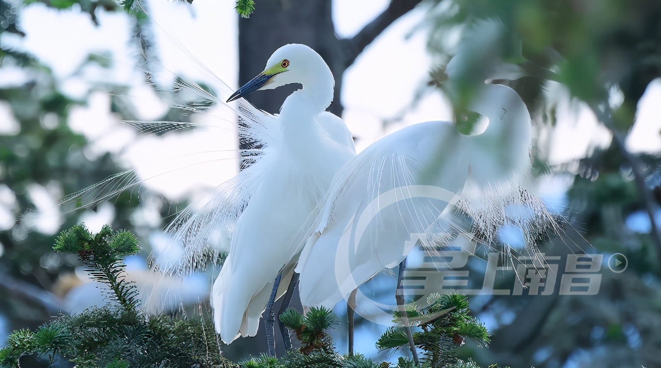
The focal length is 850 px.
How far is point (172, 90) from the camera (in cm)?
144.6
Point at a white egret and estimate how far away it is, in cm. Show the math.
Location: (256, 190)
Endpoints: (216, 330), (314, 52)
Apparent size = √((314 - 216)² + (330 - 52)²) = 295 px
Physical size ≈ 49.0 cm
Distance = focal length · physical size / apparent size = 850 · 49.0 / 295 = 141.2 cm
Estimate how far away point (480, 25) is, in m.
0.630
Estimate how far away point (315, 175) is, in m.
1.394
